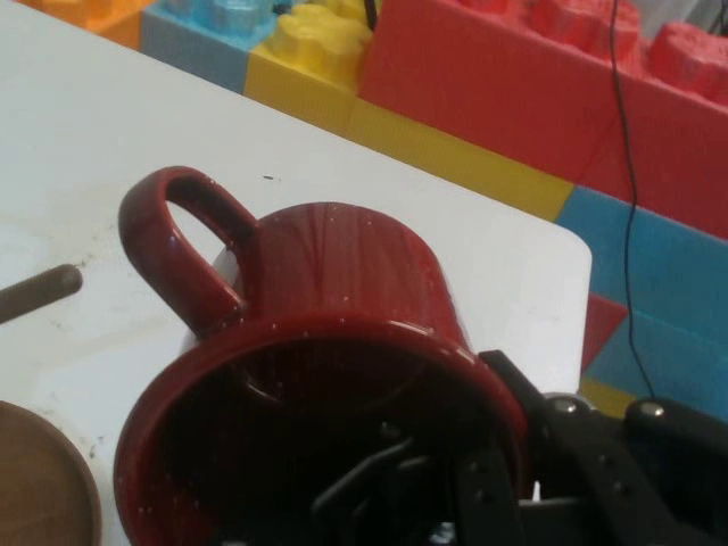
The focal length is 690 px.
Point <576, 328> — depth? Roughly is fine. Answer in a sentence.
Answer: By my estimate, point <576, 328> is 516 millimeters from the camera.
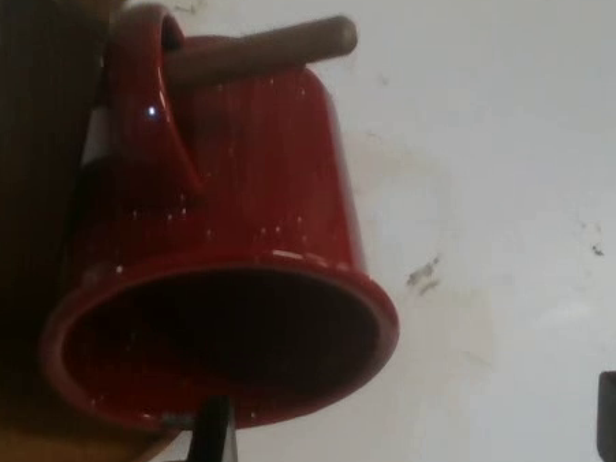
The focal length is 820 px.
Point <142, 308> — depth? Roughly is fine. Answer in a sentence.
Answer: By my estimate, point <142, 308> is 287 millimeters from the camera.
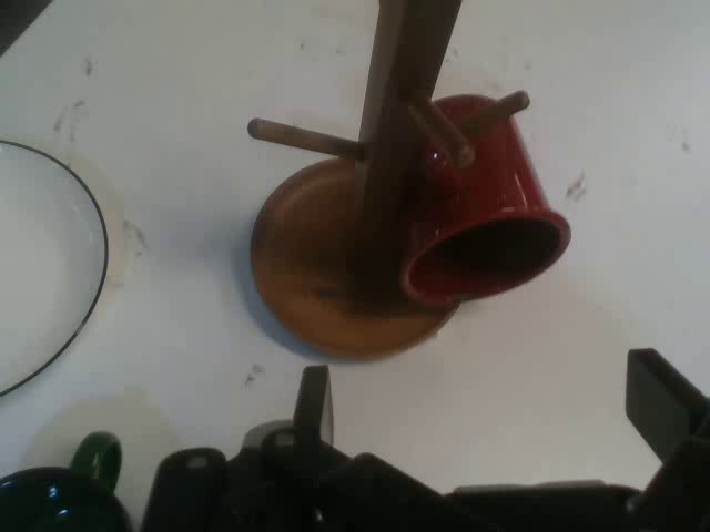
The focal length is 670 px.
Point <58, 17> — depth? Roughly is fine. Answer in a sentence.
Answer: By my estimate, point <58, 17> is 524 millimeters from the camera.
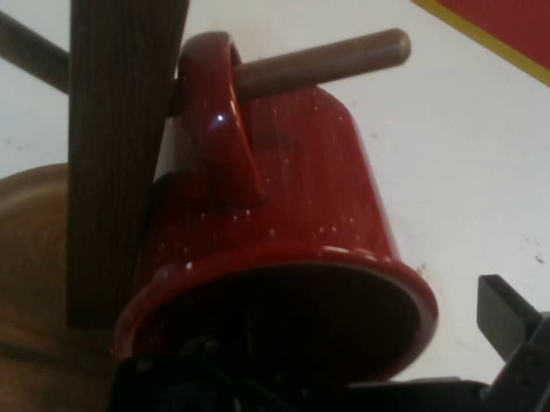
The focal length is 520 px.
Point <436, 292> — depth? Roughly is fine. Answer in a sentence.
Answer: By my estimate, point <436, 292> is 310 millimeters from the camera.
